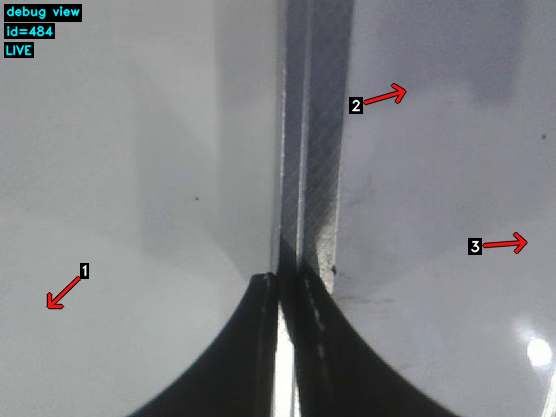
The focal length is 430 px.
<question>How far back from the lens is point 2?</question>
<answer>108mm.</answer>
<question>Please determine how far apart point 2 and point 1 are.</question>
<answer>115mm.</answer>
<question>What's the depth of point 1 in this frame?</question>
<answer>125mm.</answer>
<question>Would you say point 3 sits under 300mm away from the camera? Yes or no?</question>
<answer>Yes.</answer>
